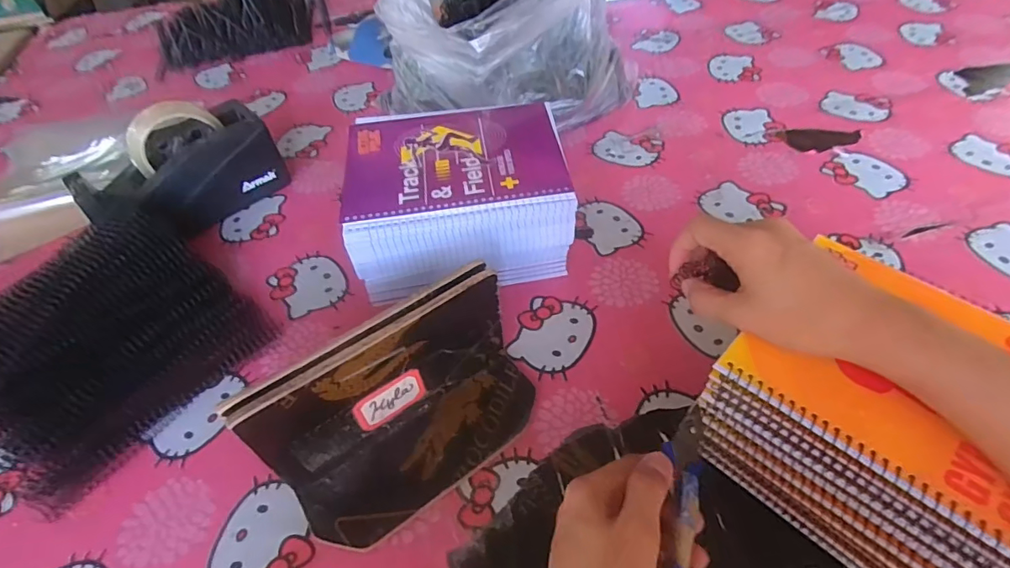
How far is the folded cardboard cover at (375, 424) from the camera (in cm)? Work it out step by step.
Edge pixels: (227, 426), (496, 276)
Actual size ~ 22.5 cm
Apparent size = sqrt((496 - 227)**2 + (426 - 276)**2) = 308 px
Focal length ~ 510 px
Distance from the camera = focal length * actual size / apparent size = 510 * 22.5 / 308 = 37.3 cm
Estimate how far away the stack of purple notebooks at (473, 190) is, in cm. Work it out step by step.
Edge pixels: (340, 202), (578, 202)
Actual size ~ 23.7 cm
Apparent size = 578 - 340 = 238 px
Distance from the camera = focal length * actual size / apparent size = 510 * 23.7 / 238 = 50.8 cm
